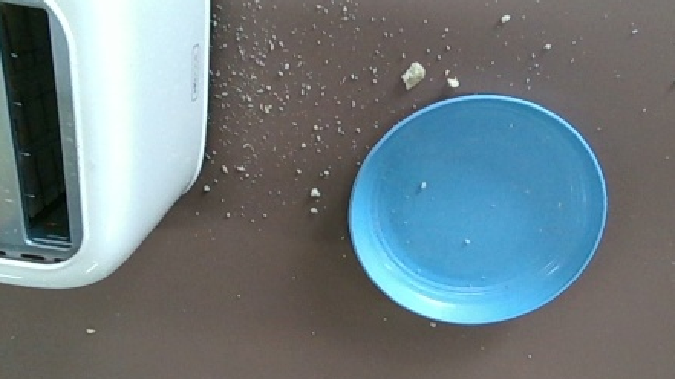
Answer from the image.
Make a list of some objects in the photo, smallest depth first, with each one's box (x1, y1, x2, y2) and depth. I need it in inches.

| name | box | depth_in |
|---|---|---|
| bread crumb | [401, 63, 426, 90] | 17.1 |
| blue plate | [349, 95, 606, 324] | 18.8 |

